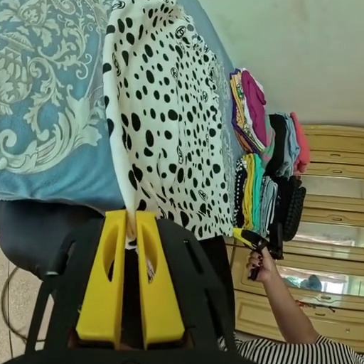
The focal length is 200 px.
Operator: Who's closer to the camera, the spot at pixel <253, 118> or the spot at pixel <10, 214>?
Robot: the spot at pixel <10, 214>
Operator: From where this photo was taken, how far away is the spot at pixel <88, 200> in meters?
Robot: 0.34 meters
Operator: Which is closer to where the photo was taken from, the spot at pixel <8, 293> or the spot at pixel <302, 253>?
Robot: the spot at pixel <8, 293>
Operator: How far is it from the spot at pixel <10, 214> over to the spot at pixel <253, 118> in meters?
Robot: 1.37 meters
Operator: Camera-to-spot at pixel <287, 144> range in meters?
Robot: 1.72 meters
